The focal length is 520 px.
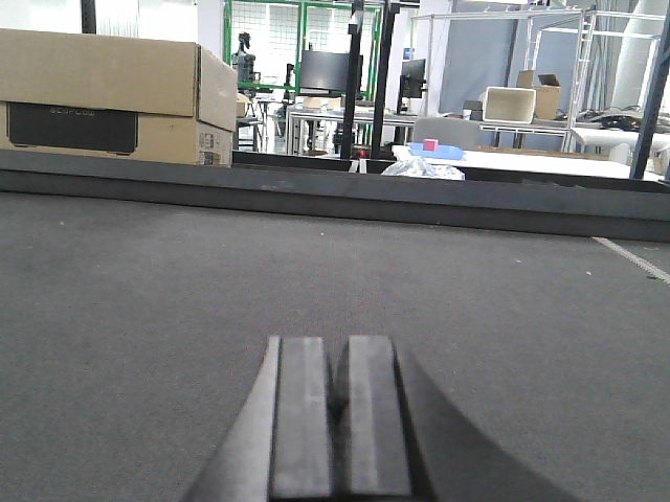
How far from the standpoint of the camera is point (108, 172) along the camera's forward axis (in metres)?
0.94

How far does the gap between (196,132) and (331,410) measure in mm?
921

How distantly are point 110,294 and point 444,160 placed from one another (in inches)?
67.46

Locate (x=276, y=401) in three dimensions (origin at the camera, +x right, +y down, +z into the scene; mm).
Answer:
(-11, 30, 93)

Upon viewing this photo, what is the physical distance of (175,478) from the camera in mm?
319

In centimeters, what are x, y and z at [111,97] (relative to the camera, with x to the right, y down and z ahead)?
(-40.4, -24.7, 93.9)

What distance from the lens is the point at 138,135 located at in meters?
0.95

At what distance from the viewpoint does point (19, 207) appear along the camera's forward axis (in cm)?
87.8

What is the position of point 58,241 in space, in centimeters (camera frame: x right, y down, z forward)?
(-38.8, 0.9, 72.9)

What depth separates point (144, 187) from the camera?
958 mm

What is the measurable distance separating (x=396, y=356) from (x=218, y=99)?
3.266ft

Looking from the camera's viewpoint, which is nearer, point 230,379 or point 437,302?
point 230,379

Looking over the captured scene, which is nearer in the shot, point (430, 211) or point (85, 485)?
point (85, 485)

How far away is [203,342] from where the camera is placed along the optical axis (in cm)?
48.3

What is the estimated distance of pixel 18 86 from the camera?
0.94 m

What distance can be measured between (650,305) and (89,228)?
30.63 inches

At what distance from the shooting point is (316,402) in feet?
0.30

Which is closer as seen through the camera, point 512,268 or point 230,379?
point 230,379

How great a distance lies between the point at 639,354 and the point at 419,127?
2.53 metres

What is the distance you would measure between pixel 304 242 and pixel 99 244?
28.9cm

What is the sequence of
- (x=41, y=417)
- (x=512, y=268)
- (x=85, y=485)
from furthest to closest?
1. (x=512, y=268)
2. (x=41, y=417)
3. (x=85, y=485)

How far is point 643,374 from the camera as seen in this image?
47.7cm

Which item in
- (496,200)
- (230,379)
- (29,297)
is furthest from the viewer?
(496,200)
